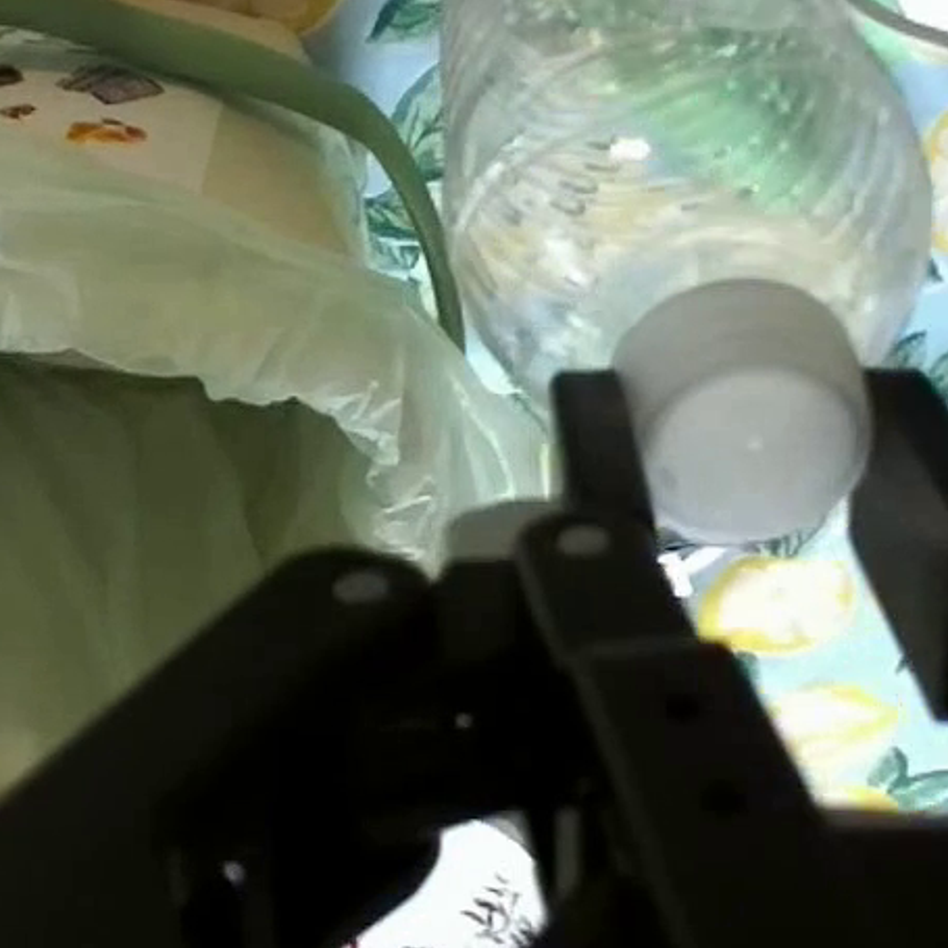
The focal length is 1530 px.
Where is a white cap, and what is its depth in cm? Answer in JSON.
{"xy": [738, 363], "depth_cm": 16.1}
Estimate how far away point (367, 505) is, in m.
0.357
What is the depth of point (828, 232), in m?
0.187
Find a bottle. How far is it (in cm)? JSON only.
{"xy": [682, 144], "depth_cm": 19.0}
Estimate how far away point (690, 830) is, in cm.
8.6
